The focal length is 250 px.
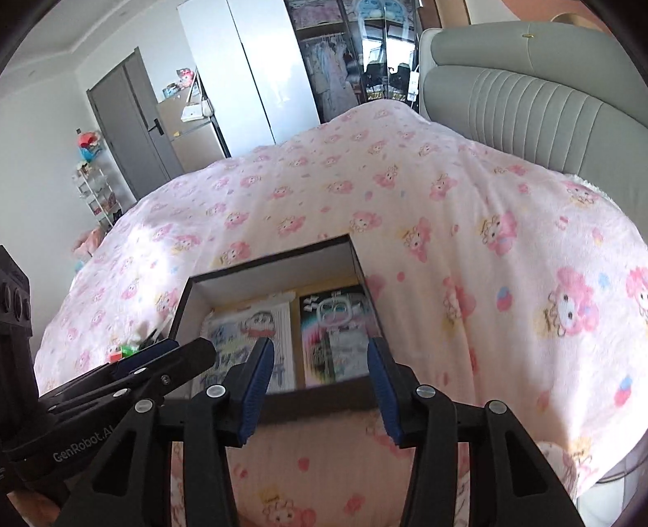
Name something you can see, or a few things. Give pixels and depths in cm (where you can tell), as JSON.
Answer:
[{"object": "grey padded headboard", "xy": [529, 107]}, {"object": "door", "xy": [130, 123], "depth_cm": 170.8}, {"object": "cartoon-printed packet", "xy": [253, 328], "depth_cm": 37.6}, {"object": "pink bedspread", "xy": [446, 242], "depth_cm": 40.2}]

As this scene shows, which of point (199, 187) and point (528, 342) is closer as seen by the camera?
point (528, 342)

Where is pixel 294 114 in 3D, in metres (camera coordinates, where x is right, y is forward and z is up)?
(-0.213, 1.618, 1.087)

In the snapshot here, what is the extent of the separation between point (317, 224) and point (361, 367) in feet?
1.23

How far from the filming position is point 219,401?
65 millimetres

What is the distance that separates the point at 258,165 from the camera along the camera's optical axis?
0.95 meters

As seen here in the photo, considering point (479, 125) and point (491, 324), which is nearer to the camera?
point (491, 324)

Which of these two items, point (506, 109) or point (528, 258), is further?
point (506, 109)

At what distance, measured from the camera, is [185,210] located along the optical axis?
2.744 feet

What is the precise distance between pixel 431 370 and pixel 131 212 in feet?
4.75

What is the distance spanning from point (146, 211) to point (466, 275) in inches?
46.93

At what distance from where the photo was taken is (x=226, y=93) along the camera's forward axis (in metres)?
1.45

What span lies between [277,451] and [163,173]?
268.9cm

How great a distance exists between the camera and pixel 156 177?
6.966 ft

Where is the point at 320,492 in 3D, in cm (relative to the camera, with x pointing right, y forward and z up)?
(-0.3, 21.7, -27.6)

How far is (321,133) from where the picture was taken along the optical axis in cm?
102.1

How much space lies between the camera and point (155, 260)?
0.63 m

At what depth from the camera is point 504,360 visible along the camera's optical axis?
243mm
